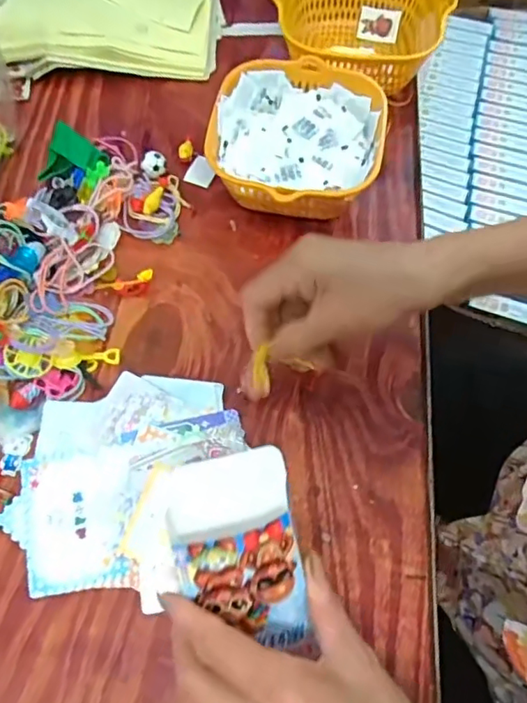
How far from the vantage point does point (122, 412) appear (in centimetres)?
39.0

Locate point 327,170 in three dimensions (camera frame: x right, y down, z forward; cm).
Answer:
(5.2, -14.7, 44.9)

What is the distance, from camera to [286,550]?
0.962 ft

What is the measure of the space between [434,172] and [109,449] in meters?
0.472

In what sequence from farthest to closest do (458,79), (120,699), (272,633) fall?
(458,79)
(120,699)
(272,633)

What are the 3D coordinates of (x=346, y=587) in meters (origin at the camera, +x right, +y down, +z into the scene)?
(0.053, 0.153, 0.357)

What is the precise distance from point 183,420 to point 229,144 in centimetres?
23.0

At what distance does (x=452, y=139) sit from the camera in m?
0.648

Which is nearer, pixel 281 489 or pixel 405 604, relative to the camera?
pixel 281 489

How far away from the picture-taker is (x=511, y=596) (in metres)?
0.387

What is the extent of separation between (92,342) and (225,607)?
21.6cm

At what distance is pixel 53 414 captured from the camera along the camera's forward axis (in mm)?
391

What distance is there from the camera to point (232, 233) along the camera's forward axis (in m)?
0.467

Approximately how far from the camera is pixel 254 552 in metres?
0.285

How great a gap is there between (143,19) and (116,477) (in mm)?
433

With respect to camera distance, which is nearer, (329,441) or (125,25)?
(329,441)

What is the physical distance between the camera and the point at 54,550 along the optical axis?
14.06 inches

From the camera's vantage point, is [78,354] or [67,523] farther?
[78,354]

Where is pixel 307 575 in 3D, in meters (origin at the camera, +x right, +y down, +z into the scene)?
(0.024, 0.122, 0.301)

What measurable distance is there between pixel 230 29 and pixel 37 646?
0.570 metres

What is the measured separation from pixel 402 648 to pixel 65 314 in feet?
1.068

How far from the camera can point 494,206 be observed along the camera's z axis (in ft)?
1.990

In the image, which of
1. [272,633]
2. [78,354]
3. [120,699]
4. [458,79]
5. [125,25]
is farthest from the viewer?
[458,79]
